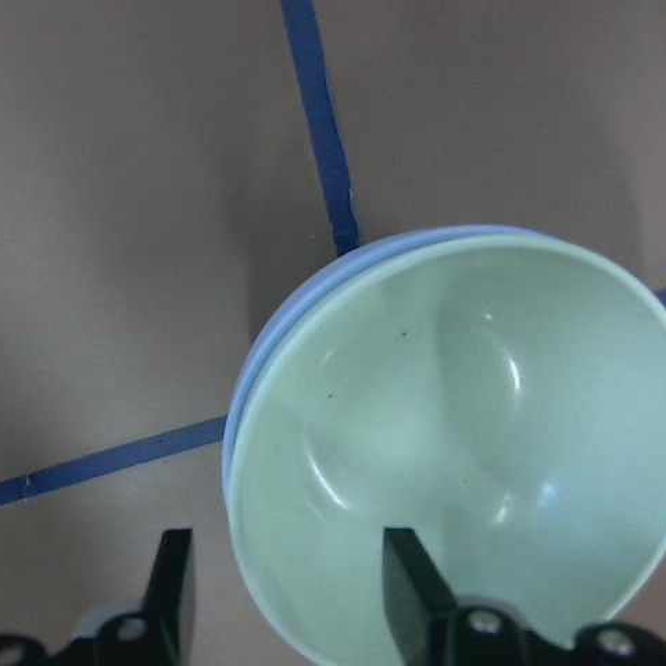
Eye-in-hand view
<question>distance left right from fingers to the green bowl at <479, 396>? Roughly is fine.</question>
<answer>Maybe 7 cm to the right.</answer>
<question>how far in front of the tool tip is the green bowl at <479, 396>, along the approach
Roughly is fine.</question>
<answer>7 cm in the pointing direction.</answer>
<question>Work out whether, in its camera frame, the gripper shifts up or down to point straight at the green bowl at <479, 396>.</question>
<answer>Camera frame says up.</answer>
